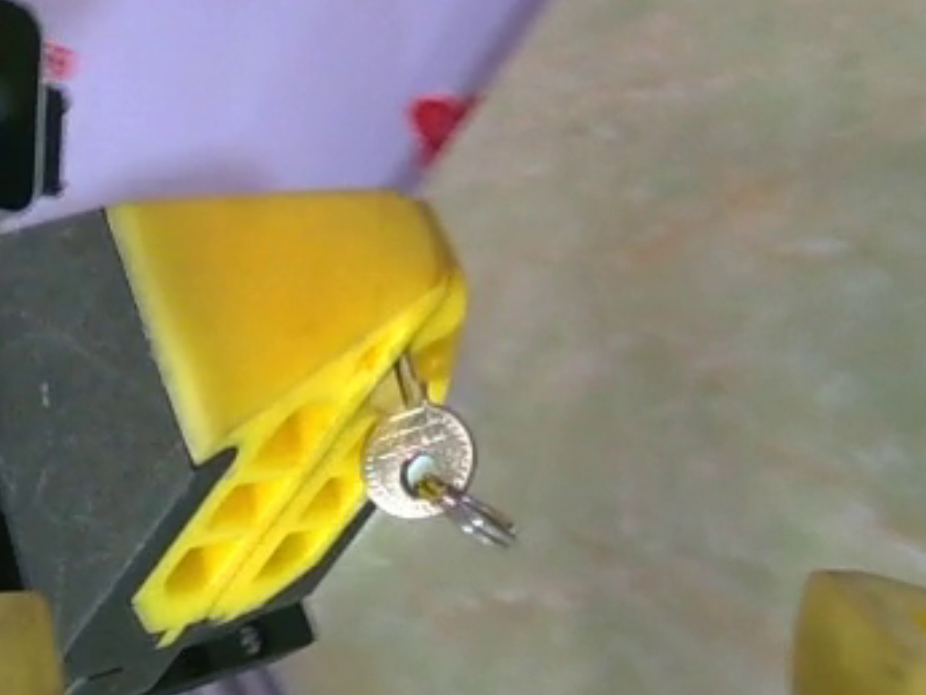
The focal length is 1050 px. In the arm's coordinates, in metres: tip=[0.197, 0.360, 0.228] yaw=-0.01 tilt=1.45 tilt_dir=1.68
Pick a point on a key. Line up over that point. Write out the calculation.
Key: at (417, 460)
Spot straight below the gripper: below the picture
Error right in the picture ≈ -0.013 m
Error up in the picture ≈ 0.038 m
Picture right, in the arm's axes = (cos(yaw), sin(yaw)) = (cos(-0.01), sin(-0.01)) = (1.000, -0.010)
Picture up, in the arm's axes = (-sin(yaw), cos(yaw)) = (0.010, 1.000)
Move = error right * picture right + error up * picture up = -0.013 * (1.000, -0.010) + 0.038 * (0.010, 1.000) = (-0.013, 0.038) m
New position = tip + move = (0.197, 0.360) + (-0.013, 0.038) = (0.184, 0.398) m
Length of the move = sqrt((-0.013)^2 + 0.038^2) = 0.040 m
Lined up before the move (within 0.02 m)? 0.040 >= 0.02, so no
